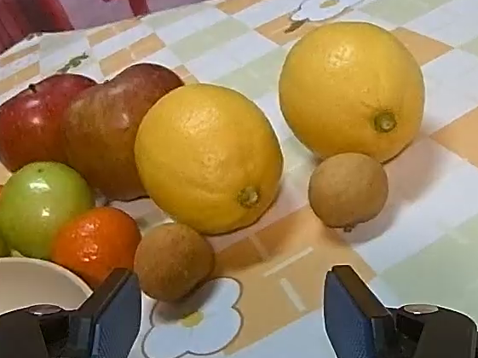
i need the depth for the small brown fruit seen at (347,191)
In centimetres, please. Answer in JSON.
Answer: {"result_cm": 21.6}
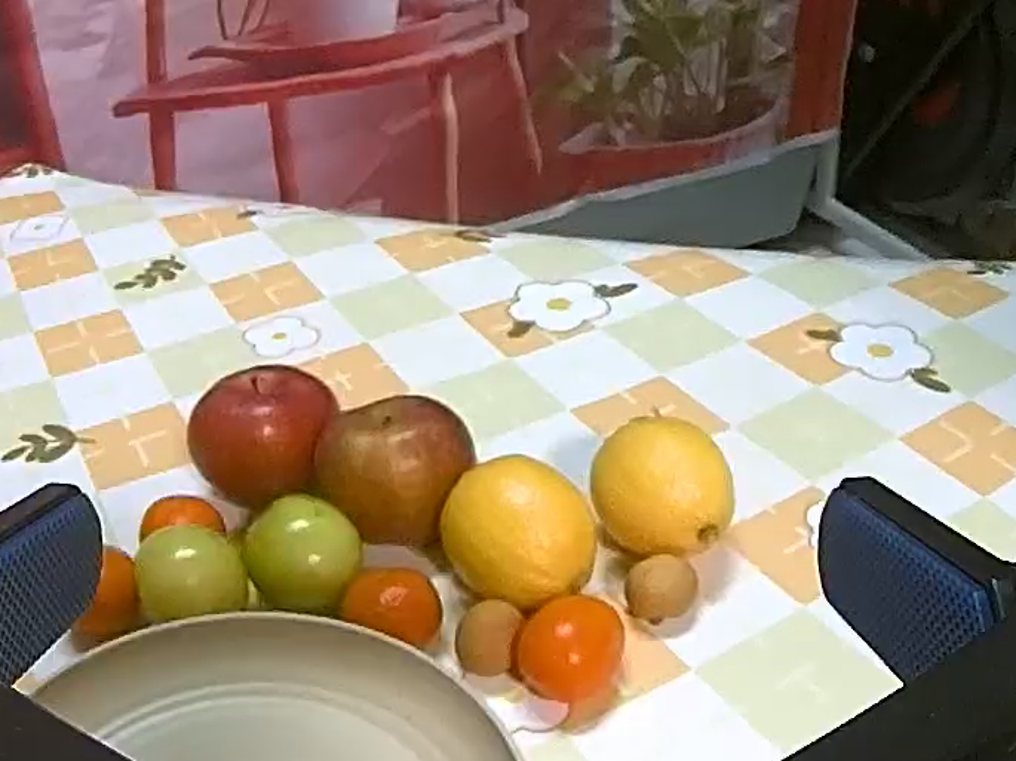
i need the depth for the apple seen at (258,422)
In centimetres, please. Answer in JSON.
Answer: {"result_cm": 46.0}
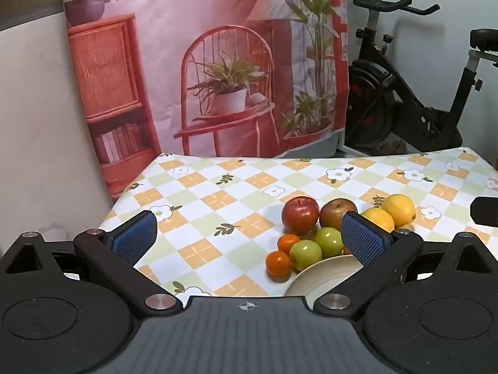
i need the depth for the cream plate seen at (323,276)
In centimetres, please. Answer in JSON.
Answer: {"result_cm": 37.9}
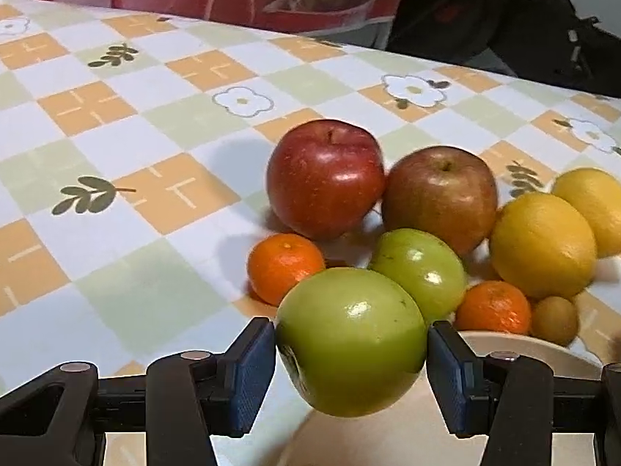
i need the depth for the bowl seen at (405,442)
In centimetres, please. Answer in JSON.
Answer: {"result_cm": 21.1}
